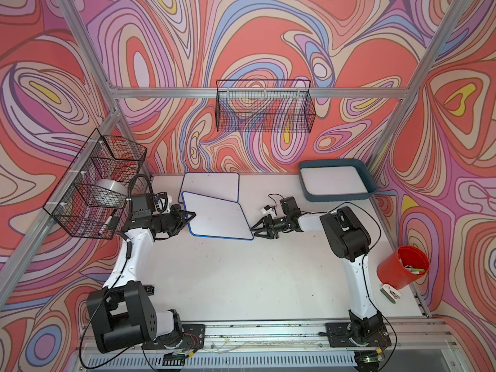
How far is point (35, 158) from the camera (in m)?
0.603
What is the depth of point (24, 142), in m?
0.570
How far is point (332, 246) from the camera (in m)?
0.642
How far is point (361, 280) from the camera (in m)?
0.625
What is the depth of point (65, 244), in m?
0.706
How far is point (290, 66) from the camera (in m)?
0.865
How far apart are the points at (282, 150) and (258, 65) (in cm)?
42.2
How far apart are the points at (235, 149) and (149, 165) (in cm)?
47.4
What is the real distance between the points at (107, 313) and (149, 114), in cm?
81.8
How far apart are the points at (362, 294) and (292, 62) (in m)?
0.824
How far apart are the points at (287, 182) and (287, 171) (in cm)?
7.4
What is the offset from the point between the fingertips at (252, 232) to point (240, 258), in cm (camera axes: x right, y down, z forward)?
-4.8, 9.9, -4.3
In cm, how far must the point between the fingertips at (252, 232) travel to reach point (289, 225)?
17.9
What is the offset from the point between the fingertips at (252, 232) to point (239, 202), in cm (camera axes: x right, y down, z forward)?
-6.0, -12.3, 12.1
